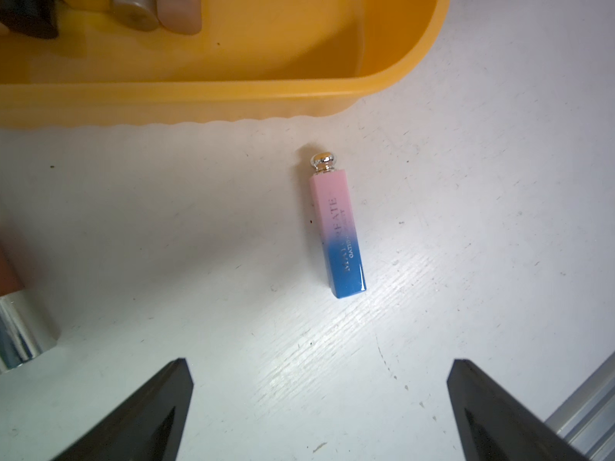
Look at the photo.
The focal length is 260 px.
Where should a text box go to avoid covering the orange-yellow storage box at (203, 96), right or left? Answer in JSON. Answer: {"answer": "right"}
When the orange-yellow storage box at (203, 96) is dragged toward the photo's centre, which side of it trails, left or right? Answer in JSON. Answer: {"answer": "left"}
